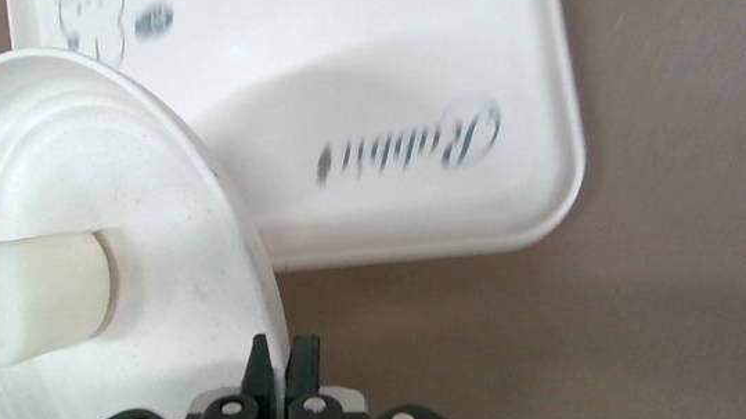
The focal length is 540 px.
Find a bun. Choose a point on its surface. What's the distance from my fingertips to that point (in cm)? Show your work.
Where the fingertips would meet: at (286, 364), depth: about 16.4 cm
Bun: at (26, 295), depth: about 17.4 cm
Forward = object depth - fingertip depth = 17.4 - 16.4 = 1.0 cm
Right of the fingertips: about -8.6 cm
Down from the fingertips: about -1.8 cm
Straight-line distance = sqrt(forward^2 + right^2 + down^2) = sqrt(1.0^2 + (-8.6)^2 + (-1.8)^2) = 8.8 cm
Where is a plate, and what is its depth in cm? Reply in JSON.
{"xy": [56, 168], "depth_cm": 20.7}
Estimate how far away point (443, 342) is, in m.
0.237
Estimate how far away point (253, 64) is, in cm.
26.9
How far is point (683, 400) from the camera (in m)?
0.201
